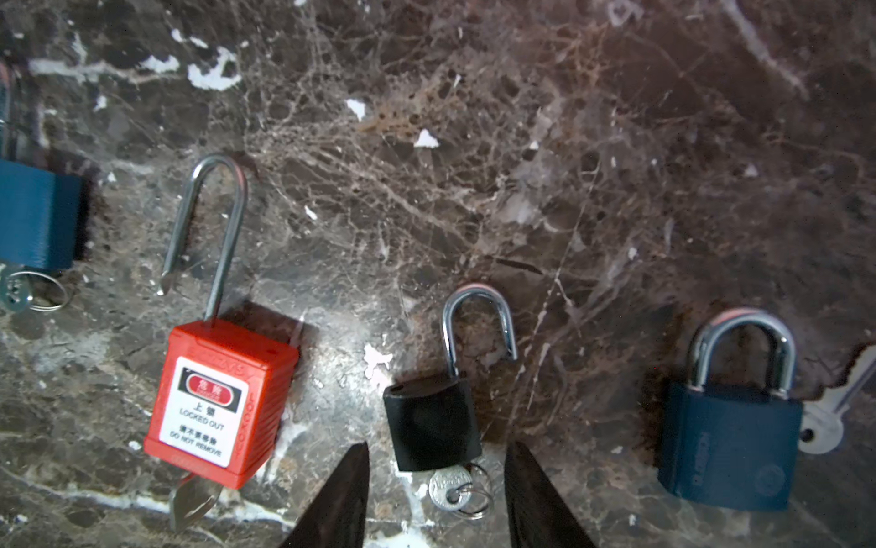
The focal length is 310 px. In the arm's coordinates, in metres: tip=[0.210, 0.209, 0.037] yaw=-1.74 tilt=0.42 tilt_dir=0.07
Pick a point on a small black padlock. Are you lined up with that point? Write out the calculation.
Small black padlock: pixel (431, 423)
Going straight down, the gripper lands at: (434, 436)
Error right in the image ~ -0.001 m
Error up in the image ~ 0.005 m
Image right, in the arm's axes = (cos(yaw), sin(yaw)) = (cos(-1.74), sin(-1.74)) = (-0.168, -0.986)
Image up, in the arm's axes = (-sin(yaw), cos(yaw)) = (0.986, -0.168)
Move = error right * image right + error up * image up = -0.001 * (-0.168, -0.986) + 0.005 * (0.986, -0.168) = (0.005, 0.000) m
New position = tip + move = (0.210, 0.209) + (0.005, 0.000) = (0.215, 0.209) m
Length of the move = sqrt(0.005**2 + 0.000**2) = 0.005 m
Lined up (within 0.02 m)? 0.005 < 0.02, so yes
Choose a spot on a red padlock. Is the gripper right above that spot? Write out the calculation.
Red padlock: pixel (220, 403)
Going straight down, the gripper lands at: (434, 436)
Error right in the image ~ -0.074 m
Error up in the image ~ 0.012 m
Image right, in the arm's axes = (cos(yaw), sin(yaw)) = (cos(-1.74), sin(-1.74)) = (-0.168, -0.986)
Image up, in the arm's axes = (-sin(yaw), cos(yaw)) = (0.986, -0.168)
Move = error right * image right + error up * image up = -0.074 * (-0.168, -0.986) + 0.012 * (0.986, -0.168) = (0.024, 0.071) m
New position = tip + move = (0.210, 0.209) + (0.024, 0.071) = (0.234, 0.280) m
Length of the move = sqrt(0.024**2 + 0.071**2) = 0.075 m
Lined up (within 0.02 m)? 0.075 >= 0.02, so no
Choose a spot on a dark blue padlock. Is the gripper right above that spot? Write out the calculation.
Dark blue padlock: pixel (730, 445)
Going straight down, the gripper lands at: (434, 436)
Error right in the image ~ 0.096 m
Error up in the image ~ 0.002 m
Image right, in the arm's axes = (cos(yaw), sin(yaw)) = (cos(-1.74), sin(-1.74)) = (-0.168, -0.986)
Image up, in the arm's axes = (-sin(yaw), cos(yaw)) = (0.986, -0.168)
Move = error right * image right + error up * image up = 0.096 * (-0.168, -0.986) + 0.002 * (0.986, -0.168) = (-0.014, -0.095) m
New position = tip + move = (0.210, 0.209) + (-0.014, -0.095) = (0.196, 0.114) m
Length of the move = sqrt((-0.014)**2 + (-0.095)**2) = 0.096 m
Lined up (within 0.02 m)? 0.096 >= 0.02, so no
